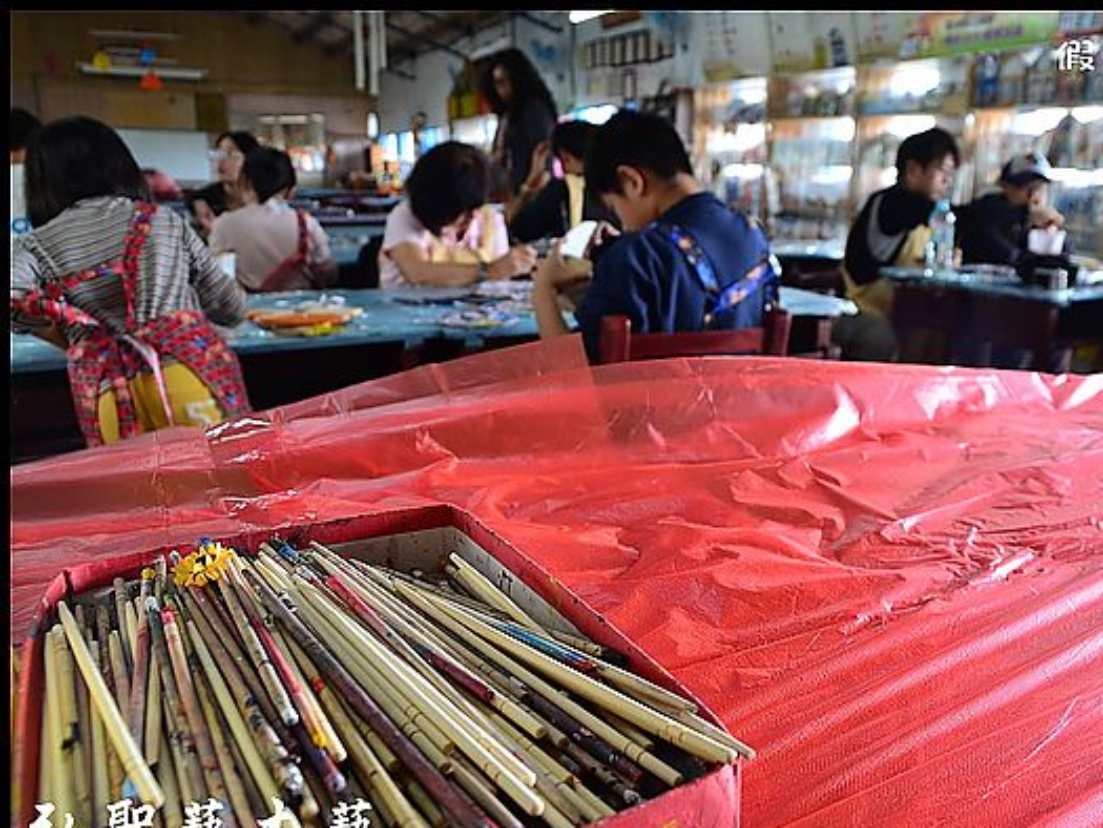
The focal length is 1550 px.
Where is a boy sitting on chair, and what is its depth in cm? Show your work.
Location: (658, 244)
Edge pixels: (593, 139), (713, 328)
Size in the image = √((713 − 593)² + (328 − 139)²) = 224 px
Real size ≈ 54.1 cm
Distance = focal length × real size / size in the image = 1550 × 54.1 / 224 = 374.4 cm
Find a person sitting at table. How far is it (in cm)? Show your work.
Location: (122, 291)
Edge pixels: (47, 127), (194, 425)
Size in the image = √((194 − 47)² + (425 − 127)²) = 332 px
Real size ≈ 80.4 cm
Distance = focal length × real size / size in the image = 1550 × 80.4 / 332 = 375.4 cm
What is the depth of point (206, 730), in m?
1.793
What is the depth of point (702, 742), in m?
1.763
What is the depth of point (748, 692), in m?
2.025
